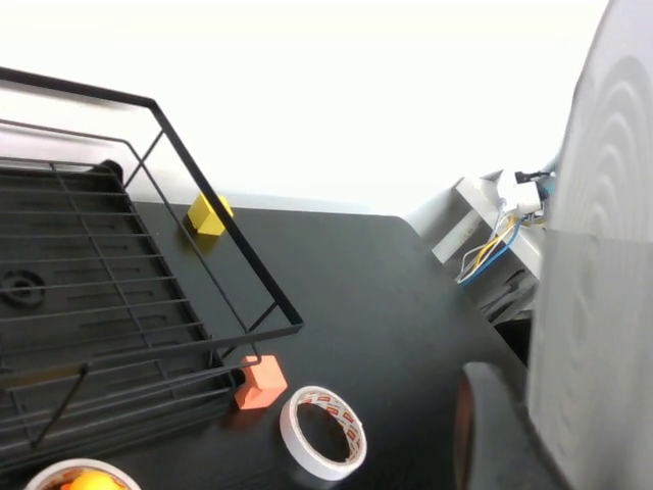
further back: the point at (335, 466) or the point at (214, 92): point at (214, 92)
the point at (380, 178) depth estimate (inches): 44.7
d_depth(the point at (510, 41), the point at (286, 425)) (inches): 17.0
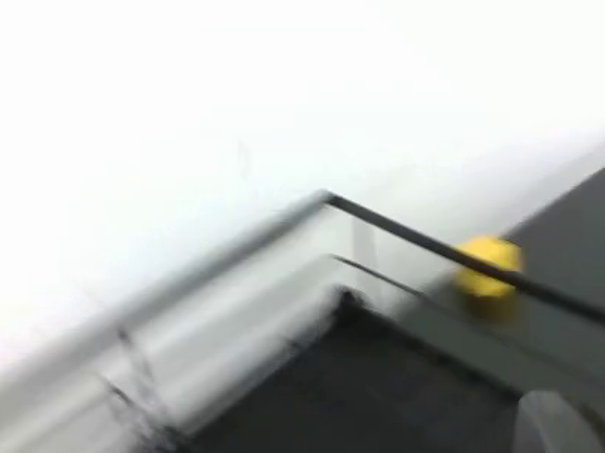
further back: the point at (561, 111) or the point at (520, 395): point at (561, 111)
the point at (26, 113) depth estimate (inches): 22.1
